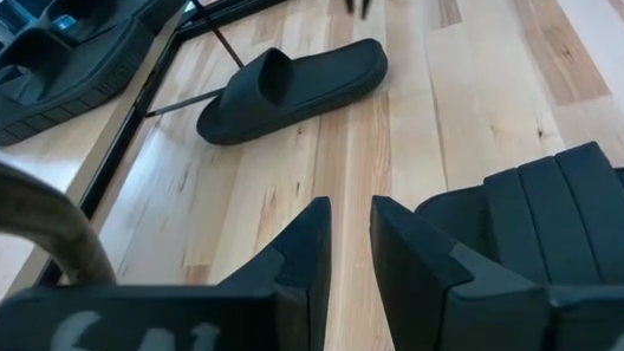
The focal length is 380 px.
From the camera's view, does the black slide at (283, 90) add to the count of things on the gripper's left side?
Answer:
Yes.
Answer true or false: in the wrist camera view, the gripper is to the left of the black slide.
Answer:
False.
